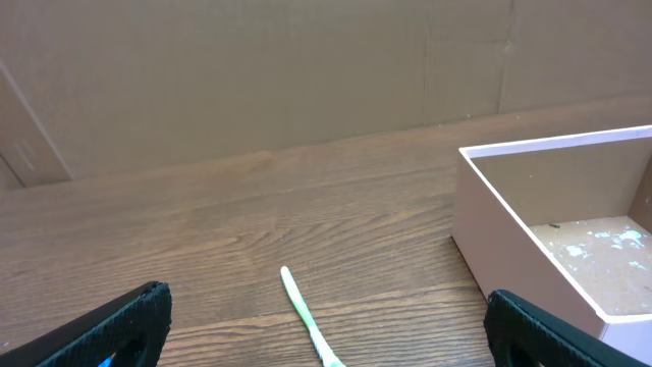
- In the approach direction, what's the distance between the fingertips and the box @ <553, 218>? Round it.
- About 22 centimeters.
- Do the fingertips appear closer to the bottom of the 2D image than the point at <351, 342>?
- No.
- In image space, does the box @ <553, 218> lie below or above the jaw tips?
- Above.
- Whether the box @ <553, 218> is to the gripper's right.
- Yes.
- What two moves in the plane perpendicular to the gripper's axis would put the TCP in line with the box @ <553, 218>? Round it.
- Right by 24 centimeters and down by 11 centimeters.
